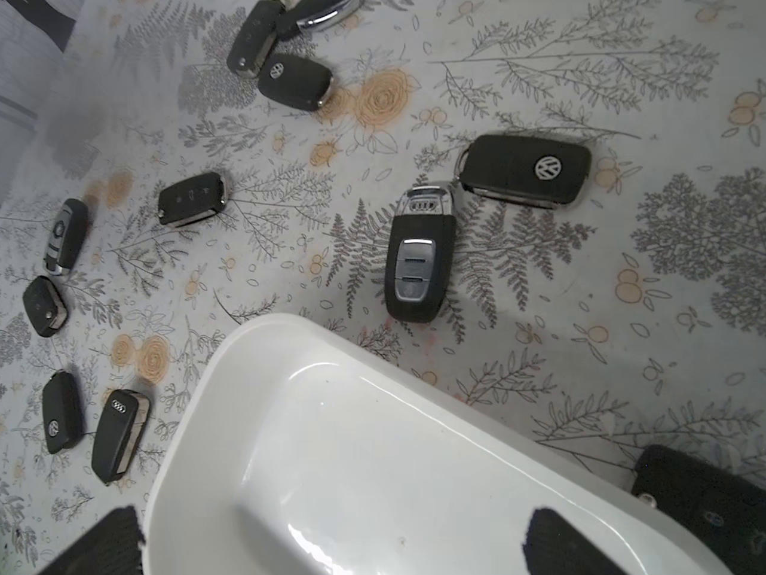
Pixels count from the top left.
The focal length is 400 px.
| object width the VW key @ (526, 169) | 1.4 inches |
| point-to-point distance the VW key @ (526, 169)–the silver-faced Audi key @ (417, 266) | 3.0 inches |
